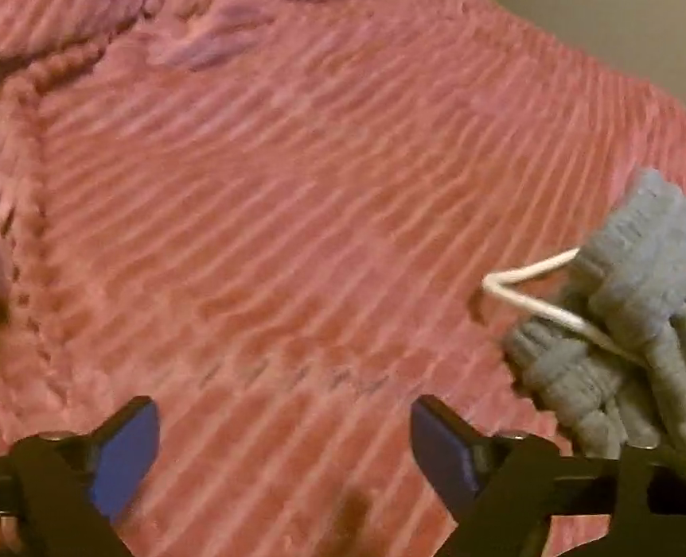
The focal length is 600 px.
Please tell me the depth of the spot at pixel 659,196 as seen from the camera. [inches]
11.0in.

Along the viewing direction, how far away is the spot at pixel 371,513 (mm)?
196mm.

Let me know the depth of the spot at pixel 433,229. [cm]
30.9cm.

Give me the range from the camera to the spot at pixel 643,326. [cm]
22.5cm.

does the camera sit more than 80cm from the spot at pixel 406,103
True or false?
False.

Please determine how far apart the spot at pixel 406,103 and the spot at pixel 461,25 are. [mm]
206mm.

